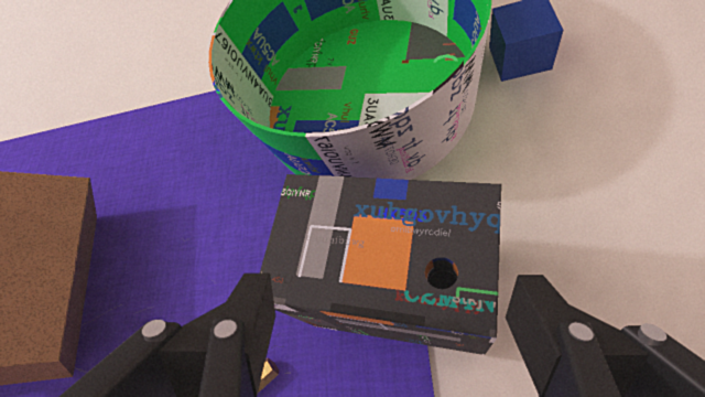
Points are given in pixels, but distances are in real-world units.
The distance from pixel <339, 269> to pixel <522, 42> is 15.9 centimeters.
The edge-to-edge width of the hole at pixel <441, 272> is 1.0 centimeters.
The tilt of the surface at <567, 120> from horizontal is 0 deg.
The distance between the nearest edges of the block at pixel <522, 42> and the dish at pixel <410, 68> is 1.2 centimeters.
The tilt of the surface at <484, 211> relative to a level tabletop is 0 deg.
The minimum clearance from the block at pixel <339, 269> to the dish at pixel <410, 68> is 1.9 centimeters.
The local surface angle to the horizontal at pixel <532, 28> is 0 deg.
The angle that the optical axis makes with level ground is 61 deg.
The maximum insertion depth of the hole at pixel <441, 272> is 1.7 centimeters.
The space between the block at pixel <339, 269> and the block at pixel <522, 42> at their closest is 10.3 centimeters.
